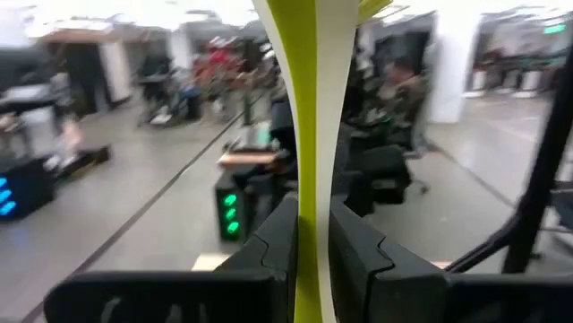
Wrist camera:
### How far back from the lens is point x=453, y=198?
Approximately 2.936 m.

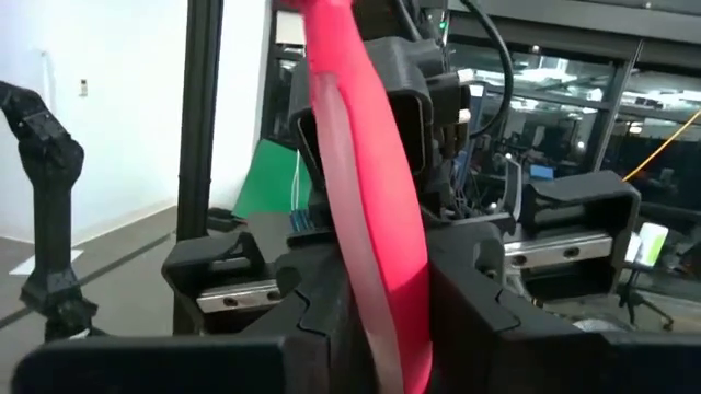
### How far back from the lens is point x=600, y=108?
Approximately 3.223 m.

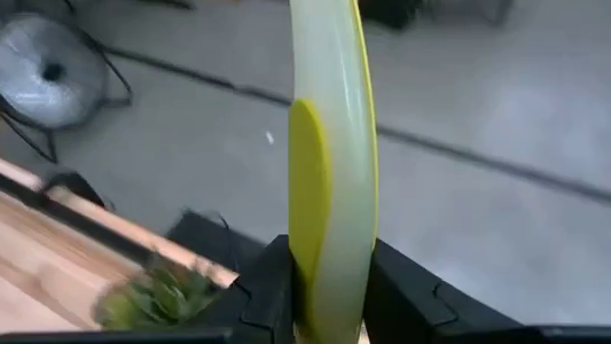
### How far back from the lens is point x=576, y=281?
Approximately 1.339 m.

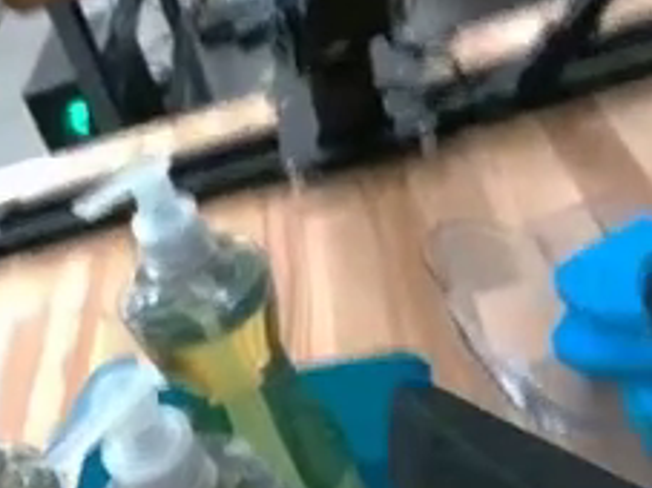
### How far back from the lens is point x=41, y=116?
Approximately 2.258 m.

